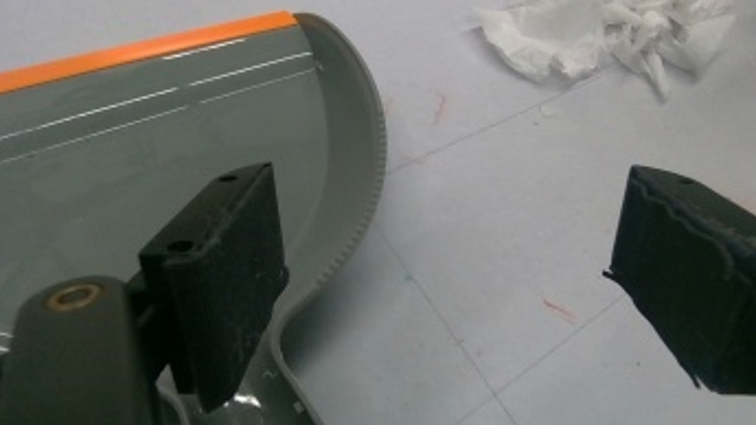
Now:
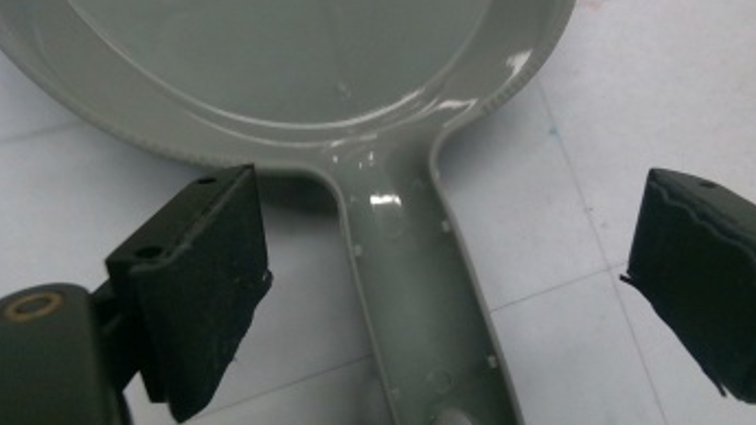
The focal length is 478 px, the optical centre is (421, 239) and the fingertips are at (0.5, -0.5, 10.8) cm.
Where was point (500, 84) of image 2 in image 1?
[338, 250]
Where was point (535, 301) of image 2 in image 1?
out of view
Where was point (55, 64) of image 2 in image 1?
out of view
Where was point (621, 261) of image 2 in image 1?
[503, 383]
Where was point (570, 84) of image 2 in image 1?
[415, 231]
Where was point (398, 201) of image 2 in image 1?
[254, 393]
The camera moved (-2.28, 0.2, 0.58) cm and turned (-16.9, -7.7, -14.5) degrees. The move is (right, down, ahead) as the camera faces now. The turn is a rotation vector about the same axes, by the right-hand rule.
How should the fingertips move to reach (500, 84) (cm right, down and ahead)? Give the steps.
In image 1: (338, 250)
Lens distortion: small
With the camera's turn undone = (338, 250) rotated by (16.9, 7.7, 14.5) degrees = (419, 94)
Parallax in x = 419 - 500 = -81 px
Pixels from centre = 419 - 421 = -2 px
Depth = (focal length * move right - pixels from centre * move ahead) / parallax = (478 * (-2.28) - (-2) * 0.58) / (-81) = (-1089.84 - (-1.16)) / (-81) = -1088.68 / (-81) = 13.4 cm
Right of the camera = (x - centre x) * depth / focal length = (500 - 421) * 13.4 / 478 = 2.2 cm
Down from the camera = (y - centre y) * depth / focal length = (84 - 239) * 13.4 / 478 = -4.3 cm
From the fingertips = (right, down, depth) - fingertips = (2.2, -4.3, 13.4) - (0.5, -0.5, 10.8) = (1.7, -3.8, 2.6) cm
Between the fingers? no
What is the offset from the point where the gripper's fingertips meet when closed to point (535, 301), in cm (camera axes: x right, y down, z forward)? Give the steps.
In image 1: out of view, so can't triangulate
Depth by eye: about 14.6 cm
Right of the camera = (x - centre x) * depth / focal length = (535 - 421) * 14.6 / 478 = 3.5 cm
Down from the camera = (y - centre y) * depth / focal length = (301 - 239) * 14.6 / 478 = 1.9 cm
From the fingertips = (right, down, depth) - fingertips = (3.5, 1.9, 14.6) - (0.5, -0.5, 10.8) = (3.0, 2.4, 3.8) cm
Between the fingers? no
